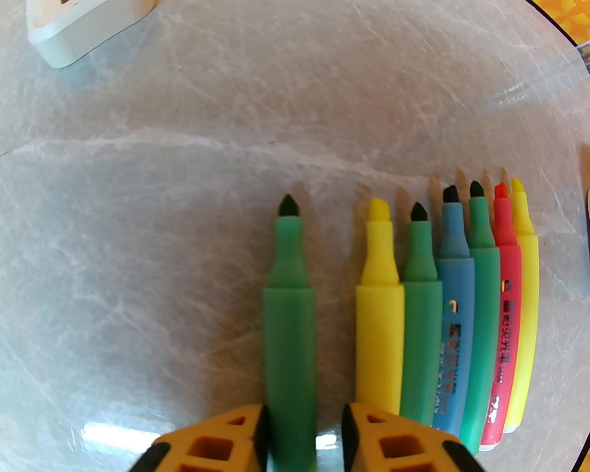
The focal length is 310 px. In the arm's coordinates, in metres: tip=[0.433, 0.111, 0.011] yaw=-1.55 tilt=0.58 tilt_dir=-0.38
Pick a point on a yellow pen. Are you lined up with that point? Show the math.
Yellow pen: pixel (380, 292)
Spot straight below the gripper: (305, 407)
Gap right in the picture ≈ 0.020 m
Gap up in the picture ≈ 0.038 m
Picture right, in the arm's axes = (cos(yaw), sin(yaw)) = (cos(-1.55), sin(-1.55)) = (0.021, -1.000)
Picture up, in the arm's axes = (-sin(yaw), cos(yaw)) = (1.000, 0.021)
Move = gap right × picture right + gap up × picture up = 0.020 × (0.021, -1.000) + 0.038 × (1.000, 0.021) = (0.038, -0.019) m
Target = tip + move = (0.433, 0.111) + (0.038, -0.019) = (0.471, 0.092) m
Length of the move = √(0.038² + (-0.019)²) = 0.042 m
Lined up (within 0.02 m)? 0.042 ≥ 0.02, so no
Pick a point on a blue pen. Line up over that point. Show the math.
Blue pen: pixel (455, 268)
Spot straight below the gripper: (305, 407)
Gap right in the picture ≈ 0.048 m
Gap up in the picture ≈ 0.044 m
Picture right, in the arm's axes = (cos(yaw), sin(yaw)) = (cos(-1.55), sin(-1.55)) = (0.021, -1.000)
Picture up, in the arm's axes = (-sin(yaw), cos(yaw)) = (1.000, 0.021)
Move = gap right × picture right + gap up × picture up = 0.048 × (0.021, -1.000) + 0.044 × (1.000, 0.021) = (0.045, -0.047) m
Target = tip + move = (0.433, 0.111) + (0.045, -0.047) = (0.478, 0.064) m
Length of the move = √(0.045² + (-0.047)²) = 0.065 m
Lined up already (within 0.02 m)? 0.065 ≥ 0.02, so no
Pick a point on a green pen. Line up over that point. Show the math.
Green pen: pixel (289, 295)
Spot straight below the gripper: (305, 407)
Gap right in the picture ≈ -0.006 m
Gap up in the picture ≈ 0.037 m
Picture right, in the arm's axes = (cos(yaw), sin(yaw)) = (cos(-1.55), sin(-1.55)) = (0.021, -1.000)
Picture up, in the arm's axes = (-sin(yaw), cos(yaw)) = (1.000, 0.021)
Move = gap right × picture right + gap up × picture up = -0.006 × (0.021, -1.000) + 0.037 × (1.000, 0.021) = (0.037, 0.007) m
Target = tip + move = (0.433, 0.111) + (0.037, 0.007) = (0.470, 0.118) m
Length of the move = √(0.037² + 0.007²) = 0.038 m
Lined up already (within 0.02 m)? 0.038 ≥ 0.02, so no
